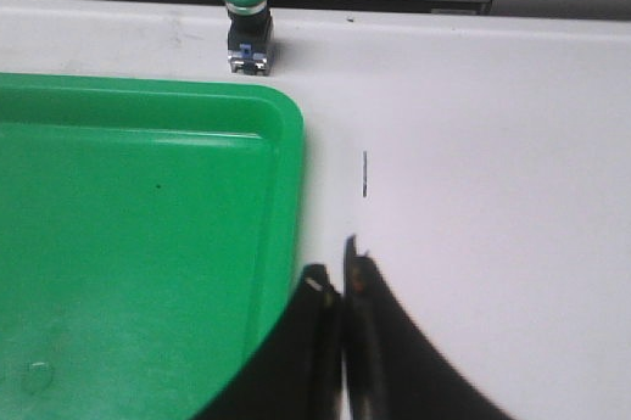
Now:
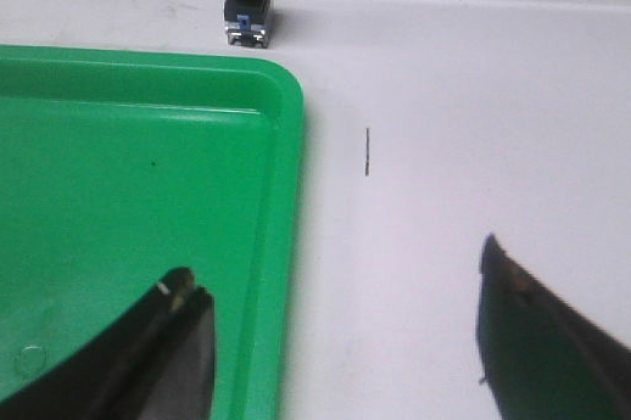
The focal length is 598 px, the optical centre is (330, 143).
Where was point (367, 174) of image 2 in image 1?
[365, 196]
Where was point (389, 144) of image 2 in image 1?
[386, 167]
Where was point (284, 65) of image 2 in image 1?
[285, 91]
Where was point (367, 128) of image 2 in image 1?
[364, 151]
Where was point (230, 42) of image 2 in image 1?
[233, 70]
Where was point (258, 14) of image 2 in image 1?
[260, 43]
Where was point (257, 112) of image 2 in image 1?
[258, 137]
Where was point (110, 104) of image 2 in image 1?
[116, 129]
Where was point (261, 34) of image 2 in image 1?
[262, 63]
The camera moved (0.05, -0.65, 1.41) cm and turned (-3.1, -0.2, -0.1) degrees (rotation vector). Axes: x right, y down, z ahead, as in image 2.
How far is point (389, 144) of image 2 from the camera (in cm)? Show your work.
Match in image 1: (386, 167)
Lens distortion: small
With the camera's turn undone = (386, 167) rotated by (3.1, 0.2, 0.1) degrees = (388, 135)
Disparity in y = 135 - 144 = -9 px, too small to triangulate
Depth ~ 39.6 cm
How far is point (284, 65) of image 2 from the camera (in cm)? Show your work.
Match in image 1: (285, 91)
Lens distortion: small
With the camera's turn undone = (285, 91) rotated by (3.1, 0.2, 0.1) degrees = (287, 58)
Disparity in y = 58 - 65 = -7 px, too small to triangulate
Depth ~ 43.3 cm
